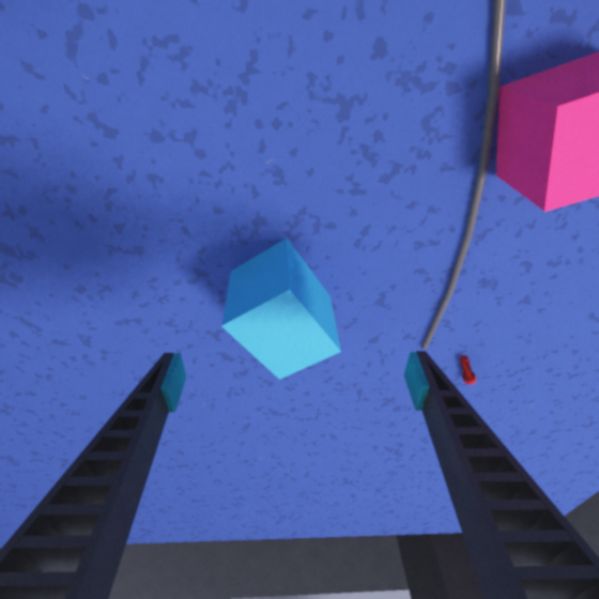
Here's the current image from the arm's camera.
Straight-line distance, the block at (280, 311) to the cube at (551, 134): 4.0in.
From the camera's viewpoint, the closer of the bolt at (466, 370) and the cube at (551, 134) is the cube.
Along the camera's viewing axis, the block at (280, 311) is 5.2in out.
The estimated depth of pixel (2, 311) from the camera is 6.8in.
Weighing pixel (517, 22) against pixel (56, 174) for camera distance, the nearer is pixel (517, 22).
